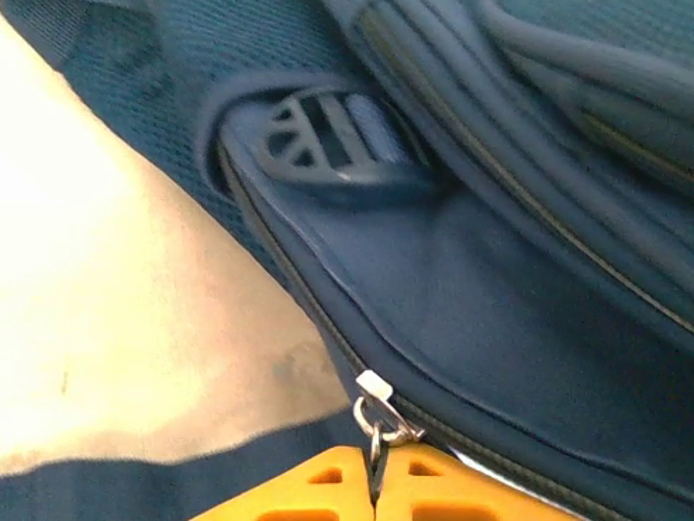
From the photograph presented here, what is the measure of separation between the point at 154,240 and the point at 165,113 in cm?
5.0

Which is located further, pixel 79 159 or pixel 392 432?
pixel 79 159

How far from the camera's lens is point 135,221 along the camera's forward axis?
207mm

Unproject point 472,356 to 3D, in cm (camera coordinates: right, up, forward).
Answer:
(2.1, -1.6, 9.0)

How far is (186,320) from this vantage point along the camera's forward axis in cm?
19.9

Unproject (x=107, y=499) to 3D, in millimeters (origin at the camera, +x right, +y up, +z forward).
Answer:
(-77, -77, 177)

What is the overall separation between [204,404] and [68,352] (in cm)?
4.9

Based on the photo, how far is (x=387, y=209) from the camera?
108 millimetres

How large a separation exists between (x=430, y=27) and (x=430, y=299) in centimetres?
4.8

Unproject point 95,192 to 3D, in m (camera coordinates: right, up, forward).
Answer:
(-0.094, 0.025, 0.207)

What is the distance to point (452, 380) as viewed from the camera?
0.280ft

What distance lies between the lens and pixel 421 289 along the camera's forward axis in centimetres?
9.8

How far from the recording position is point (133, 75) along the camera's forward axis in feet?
0.607

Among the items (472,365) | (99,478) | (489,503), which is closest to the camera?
(489,503)

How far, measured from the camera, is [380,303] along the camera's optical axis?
9.4 centimetres

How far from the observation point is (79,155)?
0.686 ft

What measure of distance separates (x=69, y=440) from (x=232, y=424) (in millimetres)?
52

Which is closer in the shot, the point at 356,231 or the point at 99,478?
the point at 356,231

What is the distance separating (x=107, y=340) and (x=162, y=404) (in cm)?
3.0

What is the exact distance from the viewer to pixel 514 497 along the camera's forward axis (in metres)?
0.069

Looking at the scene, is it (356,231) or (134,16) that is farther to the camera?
(134,16)

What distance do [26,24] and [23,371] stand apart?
123mm

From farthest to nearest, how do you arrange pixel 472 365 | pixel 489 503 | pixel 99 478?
pixel 99 478 > pixel 472 365 > pixel 489 503
